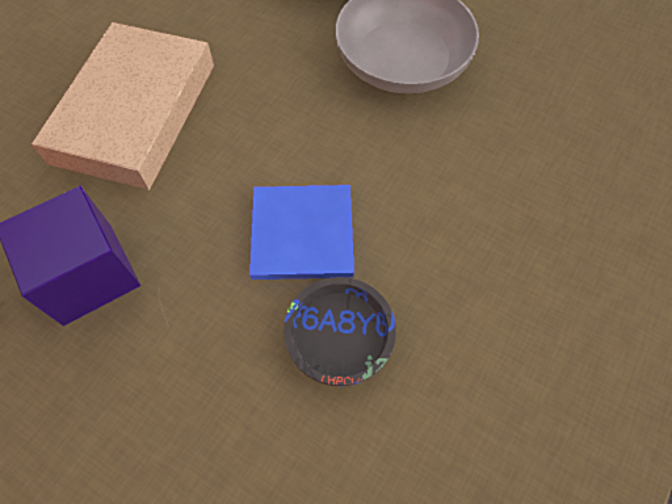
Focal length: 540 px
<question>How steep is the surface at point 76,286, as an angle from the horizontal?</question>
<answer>90°</answer>
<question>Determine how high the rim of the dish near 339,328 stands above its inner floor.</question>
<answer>9 mm</answer>
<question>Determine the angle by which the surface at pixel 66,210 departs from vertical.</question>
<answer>90°</answer>
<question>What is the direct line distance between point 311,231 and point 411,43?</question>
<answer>168 mm</answer>
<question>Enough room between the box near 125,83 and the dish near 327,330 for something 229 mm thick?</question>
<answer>No</answer>
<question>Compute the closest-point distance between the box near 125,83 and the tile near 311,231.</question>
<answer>64 mm</answer>
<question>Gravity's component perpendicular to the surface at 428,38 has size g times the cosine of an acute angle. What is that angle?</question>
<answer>0°</answer>
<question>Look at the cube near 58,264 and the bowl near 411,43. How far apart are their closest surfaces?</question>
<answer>180 mm</answer>
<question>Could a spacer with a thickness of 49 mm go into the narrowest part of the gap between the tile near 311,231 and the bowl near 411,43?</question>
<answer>Yes</answer>
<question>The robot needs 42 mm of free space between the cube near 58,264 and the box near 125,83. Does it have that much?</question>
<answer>No</answer>
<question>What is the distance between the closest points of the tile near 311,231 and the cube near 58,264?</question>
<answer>62 mm</answer>
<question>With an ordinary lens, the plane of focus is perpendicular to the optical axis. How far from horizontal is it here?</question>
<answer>26°</answer>
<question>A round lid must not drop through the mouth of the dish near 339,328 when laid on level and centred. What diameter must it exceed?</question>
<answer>51 mm</answer>
